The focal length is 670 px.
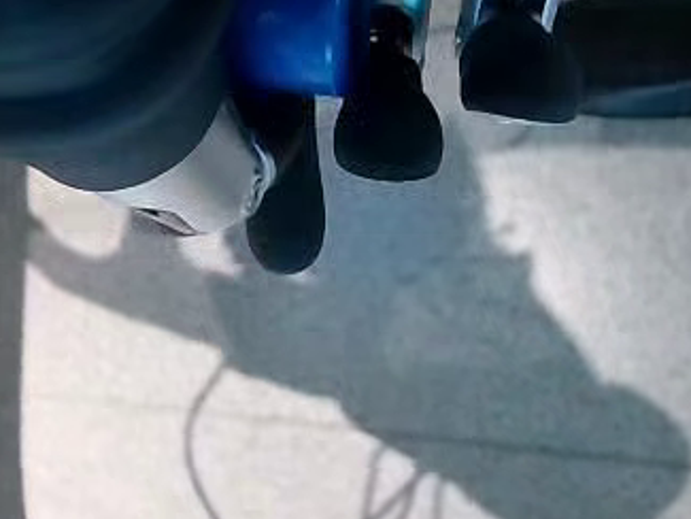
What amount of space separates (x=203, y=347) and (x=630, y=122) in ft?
1.045

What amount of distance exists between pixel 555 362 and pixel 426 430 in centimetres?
9.6

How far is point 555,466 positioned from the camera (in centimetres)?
46.5

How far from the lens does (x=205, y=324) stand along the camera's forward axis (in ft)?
1.529

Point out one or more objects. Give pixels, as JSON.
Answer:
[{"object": "blue grip", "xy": [292, 13]}]

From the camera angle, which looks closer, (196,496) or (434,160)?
(434,160)

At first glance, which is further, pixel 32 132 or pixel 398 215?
pixel 398 215

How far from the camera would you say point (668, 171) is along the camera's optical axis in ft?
1.424

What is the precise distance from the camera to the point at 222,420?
18.69 inches

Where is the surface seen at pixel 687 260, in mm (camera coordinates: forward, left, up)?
(441, -215, 1)

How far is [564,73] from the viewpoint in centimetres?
11.8

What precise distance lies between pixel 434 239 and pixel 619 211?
0.385 ft

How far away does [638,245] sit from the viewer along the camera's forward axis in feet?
1.452

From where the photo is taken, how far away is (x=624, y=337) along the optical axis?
1.480 feet

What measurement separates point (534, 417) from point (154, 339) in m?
0.262

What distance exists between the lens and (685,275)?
17.42 inches

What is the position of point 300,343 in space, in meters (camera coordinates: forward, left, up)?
(0.466, 0.031, -0.057)

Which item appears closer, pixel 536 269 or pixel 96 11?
pixel 96 11
